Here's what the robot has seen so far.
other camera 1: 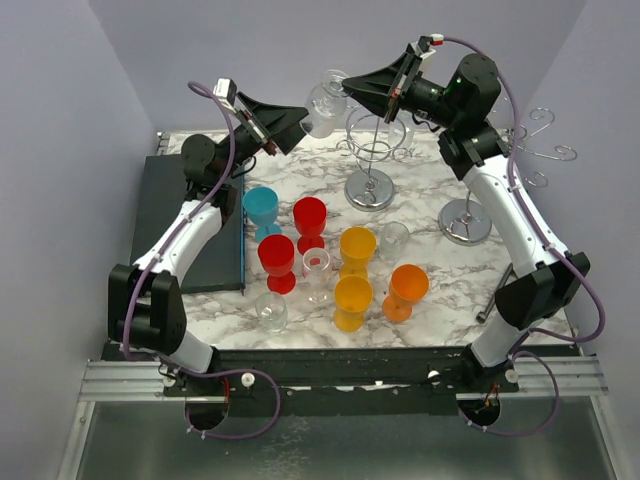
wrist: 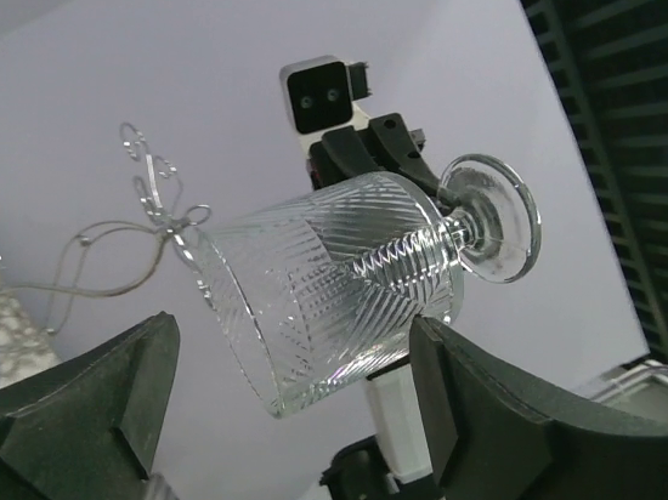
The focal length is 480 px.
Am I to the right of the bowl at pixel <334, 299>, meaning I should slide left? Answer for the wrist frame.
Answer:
no
